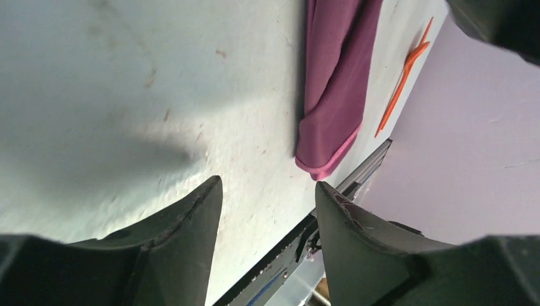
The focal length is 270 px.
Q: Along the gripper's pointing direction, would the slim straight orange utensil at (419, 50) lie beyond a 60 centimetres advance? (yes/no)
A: no
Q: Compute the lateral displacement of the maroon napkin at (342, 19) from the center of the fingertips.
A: right 0.043 metres
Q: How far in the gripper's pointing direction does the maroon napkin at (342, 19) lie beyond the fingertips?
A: about 0.078 metres
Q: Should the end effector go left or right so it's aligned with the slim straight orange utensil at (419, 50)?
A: right
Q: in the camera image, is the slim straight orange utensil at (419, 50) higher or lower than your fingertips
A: higher
